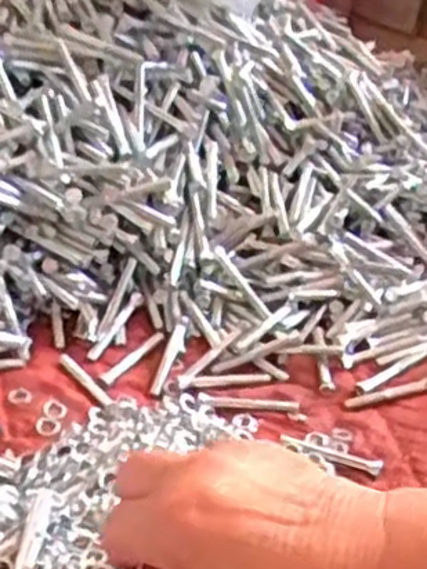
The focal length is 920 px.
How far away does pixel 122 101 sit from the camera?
605 mm

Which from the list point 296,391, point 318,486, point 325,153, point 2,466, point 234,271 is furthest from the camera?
point 325,153

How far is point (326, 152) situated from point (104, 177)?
169 mm

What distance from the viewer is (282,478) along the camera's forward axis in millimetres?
364

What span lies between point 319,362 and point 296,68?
23.9 centimetres

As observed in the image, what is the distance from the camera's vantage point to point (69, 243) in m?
0.566

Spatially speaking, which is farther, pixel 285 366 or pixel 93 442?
pixel 285 366

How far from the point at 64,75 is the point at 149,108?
0.191ft

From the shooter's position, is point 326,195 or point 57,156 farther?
point 326,195

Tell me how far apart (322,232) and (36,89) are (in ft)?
0.670

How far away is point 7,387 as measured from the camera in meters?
0.530

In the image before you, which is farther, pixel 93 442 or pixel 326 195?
pixel 326 195

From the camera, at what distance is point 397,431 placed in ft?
1.684

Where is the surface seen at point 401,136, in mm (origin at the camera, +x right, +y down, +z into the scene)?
(140, -111, 676)

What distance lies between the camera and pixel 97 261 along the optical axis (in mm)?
574

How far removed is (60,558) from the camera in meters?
0.425

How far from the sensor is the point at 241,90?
644mm

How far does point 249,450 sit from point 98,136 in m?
0.276

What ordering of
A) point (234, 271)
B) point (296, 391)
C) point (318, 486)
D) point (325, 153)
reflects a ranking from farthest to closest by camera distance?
point (325, 153), point (234, 271), point (296, 391), point (318, 486)

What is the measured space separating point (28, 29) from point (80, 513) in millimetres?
312

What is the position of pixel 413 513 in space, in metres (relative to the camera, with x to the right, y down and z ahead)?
(0.076, 0.087, 0.343)

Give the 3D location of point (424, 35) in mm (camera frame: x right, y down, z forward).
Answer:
(202, -239, 867)

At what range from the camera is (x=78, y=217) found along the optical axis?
558 millimetres
